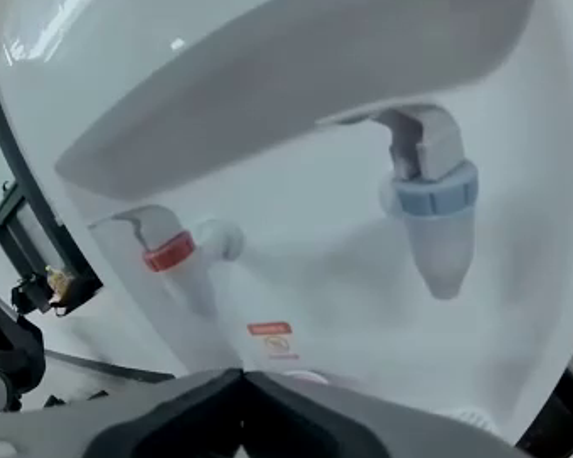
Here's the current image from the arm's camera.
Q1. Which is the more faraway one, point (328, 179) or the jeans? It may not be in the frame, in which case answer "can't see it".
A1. can't see it

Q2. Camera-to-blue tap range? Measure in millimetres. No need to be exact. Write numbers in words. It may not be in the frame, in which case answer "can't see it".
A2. seventy millimetres

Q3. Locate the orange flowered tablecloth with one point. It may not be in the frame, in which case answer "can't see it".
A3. can't see it

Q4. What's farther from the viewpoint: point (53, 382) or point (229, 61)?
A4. point (53, 382)

